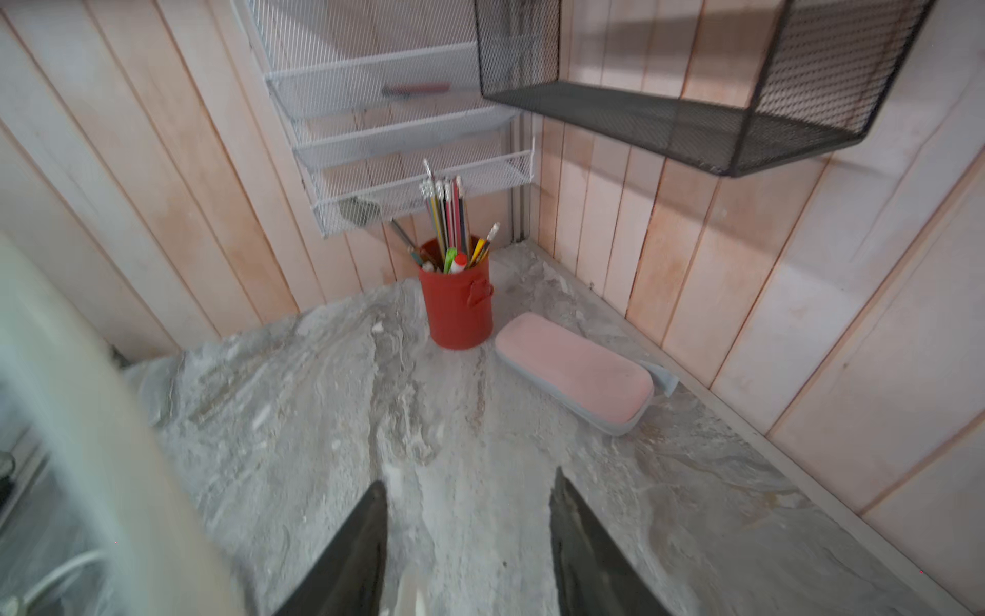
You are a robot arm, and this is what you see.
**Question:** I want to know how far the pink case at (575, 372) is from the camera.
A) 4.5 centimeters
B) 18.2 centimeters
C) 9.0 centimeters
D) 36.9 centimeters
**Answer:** D

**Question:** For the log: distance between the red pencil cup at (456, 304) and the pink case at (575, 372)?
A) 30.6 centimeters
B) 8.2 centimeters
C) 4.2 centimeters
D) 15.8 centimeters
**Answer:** D

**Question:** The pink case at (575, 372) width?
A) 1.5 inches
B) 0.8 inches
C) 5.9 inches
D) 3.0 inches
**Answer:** D

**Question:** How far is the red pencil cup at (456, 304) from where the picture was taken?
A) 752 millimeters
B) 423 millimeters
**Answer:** B

